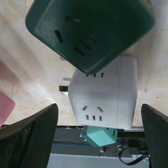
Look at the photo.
The teal cube at (98, 136) appears at a camera distance of 9 inches.
The white cube plug at (102, 92) appears at a camera distance of 5 inches.
The spot at pixel (127, 132) appears at a camera distance of 10 inches.
The spot at pixel (121, 80) appears at a camera distance of 5 inches.
The spot at pixel (146, 54) appears at a camera distance of 6 inches.
The spot at pixel (96, 107) appears at a camera distance of 5 inches.
Checking the spot at pixel (117, 71) against the spot at pixel (12, 138), the one with less depth is the spot at pixel (12, 138).
